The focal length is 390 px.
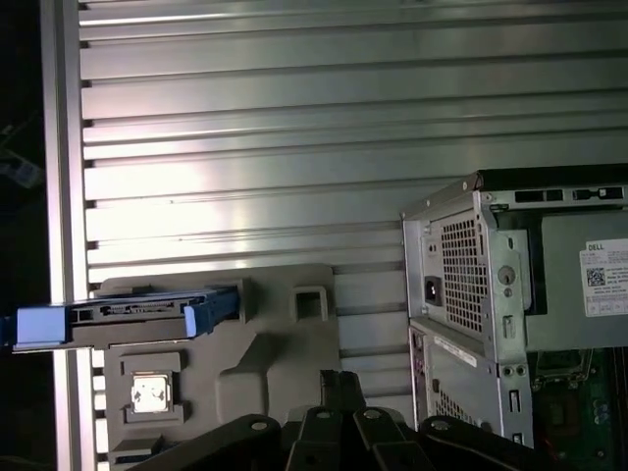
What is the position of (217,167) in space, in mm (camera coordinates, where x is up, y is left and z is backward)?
(71, 94, -376)

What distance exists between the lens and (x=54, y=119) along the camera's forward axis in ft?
1.22

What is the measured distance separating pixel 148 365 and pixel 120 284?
80 millimetres

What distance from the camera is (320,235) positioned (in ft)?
1.23

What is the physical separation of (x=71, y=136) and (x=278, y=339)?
280mm

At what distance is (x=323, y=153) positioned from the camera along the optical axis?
0.38 metres

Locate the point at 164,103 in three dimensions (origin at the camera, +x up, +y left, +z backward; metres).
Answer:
(0.135, 0.147, -0.378)

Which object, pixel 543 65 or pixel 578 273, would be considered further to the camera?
pixel 543 65

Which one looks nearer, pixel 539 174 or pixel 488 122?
pixel 539 174

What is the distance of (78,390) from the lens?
0.36 m

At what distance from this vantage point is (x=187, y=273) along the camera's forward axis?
367 millimetres

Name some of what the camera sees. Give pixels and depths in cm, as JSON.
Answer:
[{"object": "grey holder", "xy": [276, 354], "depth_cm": 36.2}, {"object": "bench", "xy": [246, 147], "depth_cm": 37.8}]

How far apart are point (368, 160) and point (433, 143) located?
0.07 meters

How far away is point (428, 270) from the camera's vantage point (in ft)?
1.13

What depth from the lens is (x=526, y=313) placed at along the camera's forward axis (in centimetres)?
20.4

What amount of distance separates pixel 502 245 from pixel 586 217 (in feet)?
0.20

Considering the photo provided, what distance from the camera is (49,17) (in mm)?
378

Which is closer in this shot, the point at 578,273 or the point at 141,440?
the point at 578,273
